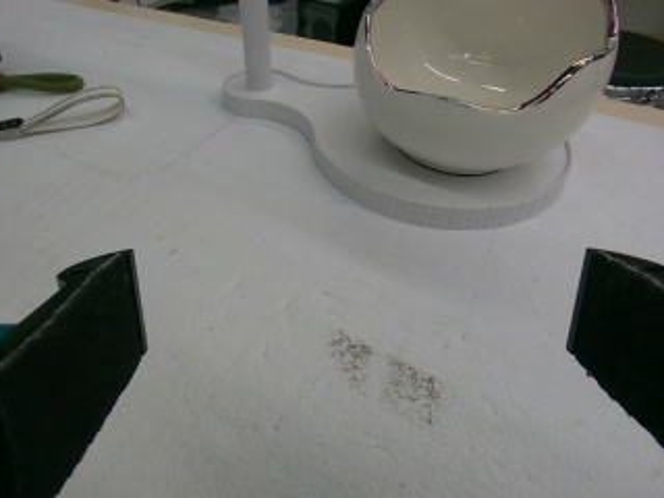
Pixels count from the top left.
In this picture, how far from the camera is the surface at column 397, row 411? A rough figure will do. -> The surface at column 397, row 411 appears at a camera distance of 17 centimetres.
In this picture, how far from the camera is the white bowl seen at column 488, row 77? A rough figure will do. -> The white bowl seen at column 488, row 77 appears at a camera distance of 29 centimetres.
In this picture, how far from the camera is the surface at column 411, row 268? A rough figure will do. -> The surface at column 411, row 268 appears at a camera distance of 23 centimetres.
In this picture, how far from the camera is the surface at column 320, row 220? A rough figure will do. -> The surface at column 320, row 220 appears at a camera distance of 25 centimetres.
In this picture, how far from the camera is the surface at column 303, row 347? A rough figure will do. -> The surface at column 303, row 347 appears at a camera distance of 19 centimetres.
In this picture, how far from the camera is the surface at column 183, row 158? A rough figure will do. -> The surface at column 183, row 158 appears at a camera distance of 29 centimetres.
